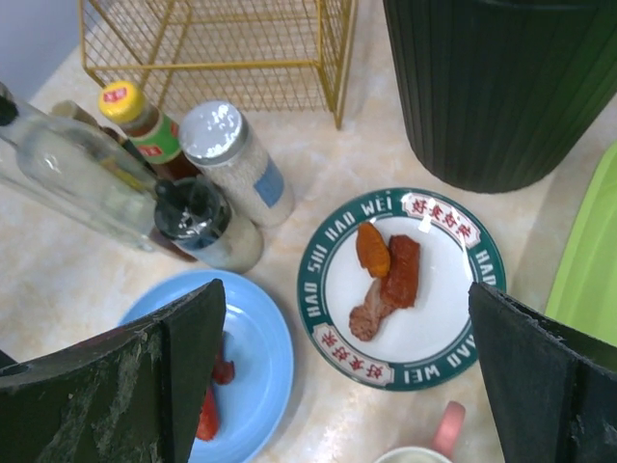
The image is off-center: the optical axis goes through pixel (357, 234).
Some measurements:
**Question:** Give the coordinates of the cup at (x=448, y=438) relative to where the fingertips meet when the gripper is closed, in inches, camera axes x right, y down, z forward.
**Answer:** (2.7, 4.8, 5.6)

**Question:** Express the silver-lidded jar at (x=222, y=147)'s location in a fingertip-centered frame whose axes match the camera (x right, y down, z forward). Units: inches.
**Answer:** (-4.1, -3.6, 7.3)

